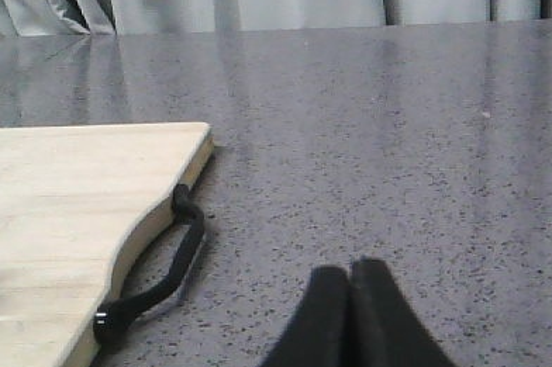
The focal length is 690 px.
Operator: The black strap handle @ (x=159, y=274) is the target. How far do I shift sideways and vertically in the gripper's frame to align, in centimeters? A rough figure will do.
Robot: left: 8, down: 10
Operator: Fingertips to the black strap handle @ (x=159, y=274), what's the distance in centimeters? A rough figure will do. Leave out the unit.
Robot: 21
